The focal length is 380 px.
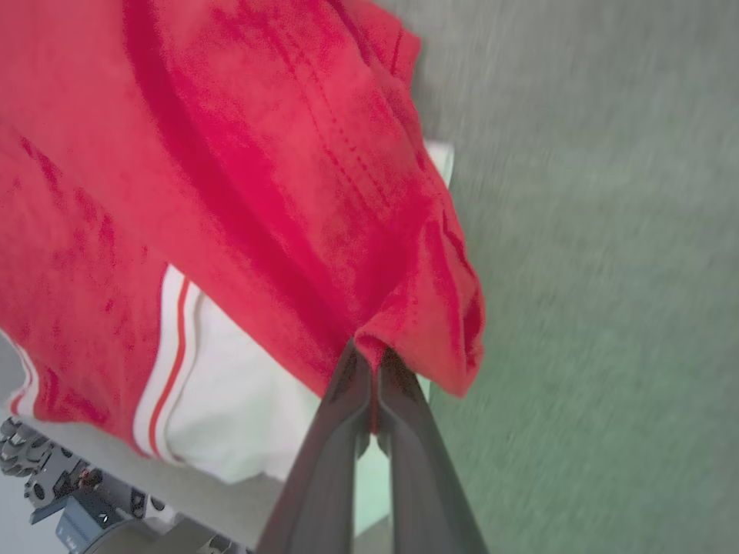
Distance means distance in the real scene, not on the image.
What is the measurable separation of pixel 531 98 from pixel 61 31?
0.567 ft

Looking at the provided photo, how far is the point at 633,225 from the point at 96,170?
18.7cm

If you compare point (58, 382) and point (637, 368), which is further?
point (58, 382)

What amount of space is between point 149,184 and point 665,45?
0.168m

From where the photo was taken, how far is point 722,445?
4.10 inches

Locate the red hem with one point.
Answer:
(446,322)

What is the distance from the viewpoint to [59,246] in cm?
16.8

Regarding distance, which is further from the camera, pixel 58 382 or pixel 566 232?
pixel 58 382

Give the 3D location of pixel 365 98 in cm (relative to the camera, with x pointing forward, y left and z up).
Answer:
(11.7, 0.1, 5.3)

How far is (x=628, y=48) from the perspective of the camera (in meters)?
0.109

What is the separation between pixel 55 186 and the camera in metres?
0.168

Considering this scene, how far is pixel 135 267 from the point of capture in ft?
0.514

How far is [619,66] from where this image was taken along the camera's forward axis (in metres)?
0.110

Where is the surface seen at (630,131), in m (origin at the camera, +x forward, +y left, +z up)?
(0.109, -0.074, 0.041)

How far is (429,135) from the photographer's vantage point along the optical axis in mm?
125

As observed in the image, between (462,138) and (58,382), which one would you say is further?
(58,382)

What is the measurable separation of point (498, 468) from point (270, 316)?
9.4cm

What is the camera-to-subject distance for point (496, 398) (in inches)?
4.80
